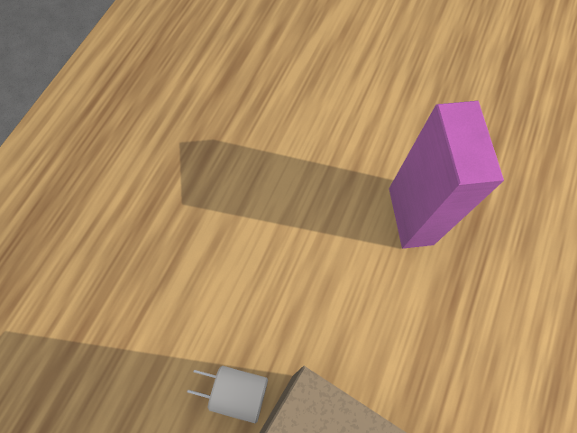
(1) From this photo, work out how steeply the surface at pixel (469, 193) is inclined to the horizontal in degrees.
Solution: 90
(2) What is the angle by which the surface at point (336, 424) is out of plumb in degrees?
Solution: 90
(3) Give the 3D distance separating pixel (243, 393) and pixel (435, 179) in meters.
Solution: 0.177
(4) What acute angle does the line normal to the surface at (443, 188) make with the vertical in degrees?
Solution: 90
